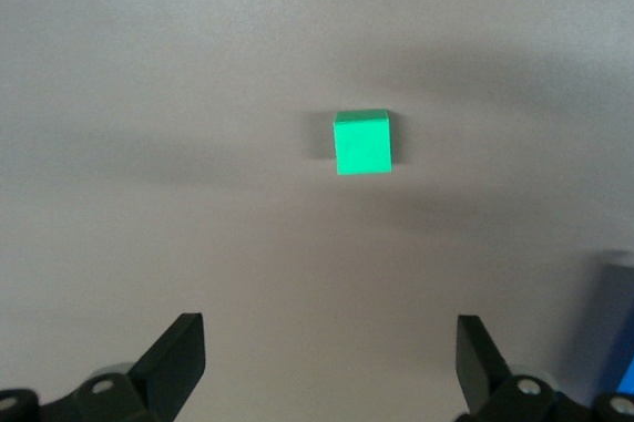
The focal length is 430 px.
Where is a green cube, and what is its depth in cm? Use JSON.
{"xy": [362, 144], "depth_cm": 26.4}
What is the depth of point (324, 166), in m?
0.289
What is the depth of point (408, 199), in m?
0.296
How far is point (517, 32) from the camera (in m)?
0.257
